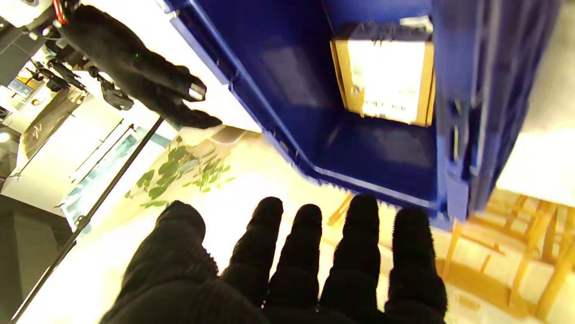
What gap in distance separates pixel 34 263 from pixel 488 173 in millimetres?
4653

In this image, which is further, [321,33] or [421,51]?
[321,33]

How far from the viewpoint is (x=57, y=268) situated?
781 mm

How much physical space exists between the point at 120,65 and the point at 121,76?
12mm

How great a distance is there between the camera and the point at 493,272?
505 millimetres

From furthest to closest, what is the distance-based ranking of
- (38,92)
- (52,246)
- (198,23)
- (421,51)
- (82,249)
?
(38,92) → (52,246) → (82,249) → (421,51) → (198,23)

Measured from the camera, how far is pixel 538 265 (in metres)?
0.479

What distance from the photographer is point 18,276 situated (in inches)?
114.05

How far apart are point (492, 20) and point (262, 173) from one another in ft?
2.143

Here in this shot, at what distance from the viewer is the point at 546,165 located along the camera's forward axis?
11.32 inches

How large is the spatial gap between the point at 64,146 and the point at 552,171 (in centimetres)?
433.2

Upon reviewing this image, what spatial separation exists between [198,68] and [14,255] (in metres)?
4.210

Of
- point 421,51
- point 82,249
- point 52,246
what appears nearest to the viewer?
point 421,51

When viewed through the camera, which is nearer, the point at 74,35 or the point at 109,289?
the point at 74,35

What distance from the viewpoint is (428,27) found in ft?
0.721

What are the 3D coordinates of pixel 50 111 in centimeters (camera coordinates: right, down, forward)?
(-325.7, -85.5, 340.2)

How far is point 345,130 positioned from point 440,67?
246mm

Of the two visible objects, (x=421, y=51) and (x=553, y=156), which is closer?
(x=421, y=51)

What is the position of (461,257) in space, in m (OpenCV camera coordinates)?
(0.397, 0.188, 0.539)

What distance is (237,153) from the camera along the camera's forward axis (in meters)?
0.789

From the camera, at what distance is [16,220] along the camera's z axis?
11.084ft

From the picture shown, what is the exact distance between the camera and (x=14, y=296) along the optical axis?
2.718 metres

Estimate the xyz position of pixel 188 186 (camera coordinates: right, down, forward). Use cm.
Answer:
(-29.2, 4.5, 76.4)
